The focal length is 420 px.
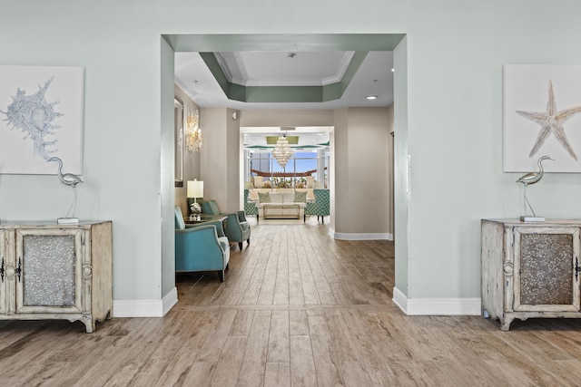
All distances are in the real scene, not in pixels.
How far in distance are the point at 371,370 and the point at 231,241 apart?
4504mm

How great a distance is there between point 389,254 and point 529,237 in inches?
136

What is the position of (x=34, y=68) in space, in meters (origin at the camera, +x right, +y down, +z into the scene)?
(-1.97, -0.96, 3.19)

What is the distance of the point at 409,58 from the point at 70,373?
314cm

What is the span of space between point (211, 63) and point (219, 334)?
395cm

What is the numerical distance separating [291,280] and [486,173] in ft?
7.31

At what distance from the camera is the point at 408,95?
3.30 meters

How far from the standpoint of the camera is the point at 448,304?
3279mm

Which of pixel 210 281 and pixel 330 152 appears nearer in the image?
pixel 210 281

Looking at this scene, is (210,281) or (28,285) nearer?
(28,285)

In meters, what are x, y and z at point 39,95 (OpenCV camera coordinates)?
(-1.93, -0.75, 3.19)

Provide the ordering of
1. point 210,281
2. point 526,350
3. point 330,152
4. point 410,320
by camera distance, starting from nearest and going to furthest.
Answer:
point 526,350
point 410,320
point 210,281
point 330,152

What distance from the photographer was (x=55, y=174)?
3201mm

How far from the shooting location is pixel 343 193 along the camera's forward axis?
8031mm

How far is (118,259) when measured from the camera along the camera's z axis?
326 cm

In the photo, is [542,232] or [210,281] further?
[210,281]

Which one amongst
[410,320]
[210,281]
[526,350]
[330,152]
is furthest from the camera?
[330,152]

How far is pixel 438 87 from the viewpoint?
130 inches

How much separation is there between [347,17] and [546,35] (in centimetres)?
158

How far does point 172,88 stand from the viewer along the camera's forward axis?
140 inches

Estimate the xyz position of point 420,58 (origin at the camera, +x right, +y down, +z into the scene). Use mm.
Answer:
(1035, -1074, 3297)

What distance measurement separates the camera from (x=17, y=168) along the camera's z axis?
3.18 m

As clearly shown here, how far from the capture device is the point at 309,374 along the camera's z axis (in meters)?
2.22
